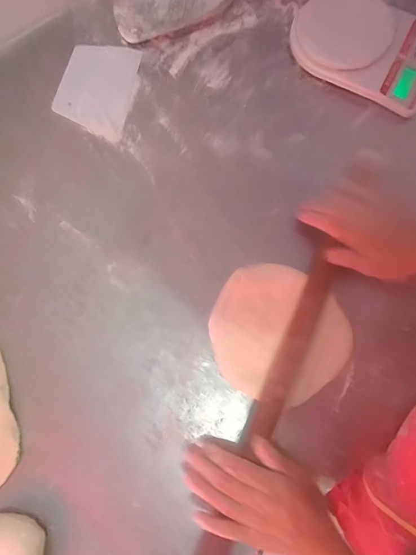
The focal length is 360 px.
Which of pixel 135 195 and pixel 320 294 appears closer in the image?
pixel 320 294

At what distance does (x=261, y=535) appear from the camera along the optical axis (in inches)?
14.81

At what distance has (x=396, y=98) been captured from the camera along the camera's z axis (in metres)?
0.522

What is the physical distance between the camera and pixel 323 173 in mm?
519

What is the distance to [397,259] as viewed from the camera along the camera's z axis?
440 mm

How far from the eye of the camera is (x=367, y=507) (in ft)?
1.519

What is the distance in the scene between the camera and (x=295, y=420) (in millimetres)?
441

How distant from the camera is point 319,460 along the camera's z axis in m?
0.428

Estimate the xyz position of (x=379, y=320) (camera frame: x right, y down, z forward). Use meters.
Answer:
(0.224, 0.056, 0.474)

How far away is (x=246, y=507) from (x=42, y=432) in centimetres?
25.5

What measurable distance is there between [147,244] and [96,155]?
0.156 meters

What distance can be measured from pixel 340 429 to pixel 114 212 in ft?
1.331

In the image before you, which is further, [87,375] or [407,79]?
[407,79]

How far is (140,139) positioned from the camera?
1.741ft

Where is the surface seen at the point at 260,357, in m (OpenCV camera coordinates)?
(0.065, 0.100, 0.456)

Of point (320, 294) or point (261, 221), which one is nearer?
point (320, 294)

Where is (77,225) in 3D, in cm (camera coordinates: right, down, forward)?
(-18.1, -7.2, 50.4)

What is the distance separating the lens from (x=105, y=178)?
0.519 m

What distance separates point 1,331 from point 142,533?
0.306 m

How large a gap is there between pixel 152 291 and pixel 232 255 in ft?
0.396

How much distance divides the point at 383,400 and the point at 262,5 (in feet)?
2.027
